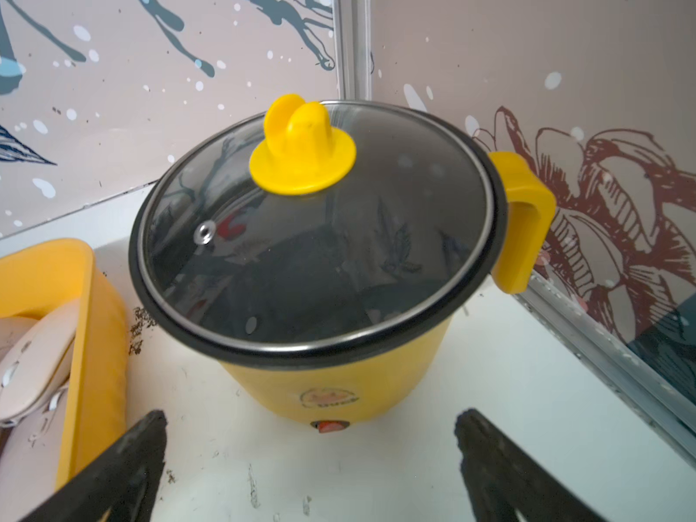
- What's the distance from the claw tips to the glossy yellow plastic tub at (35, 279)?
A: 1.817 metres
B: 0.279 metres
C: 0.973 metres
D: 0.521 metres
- B
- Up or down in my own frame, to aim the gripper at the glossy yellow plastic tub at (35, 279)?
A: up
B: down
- B
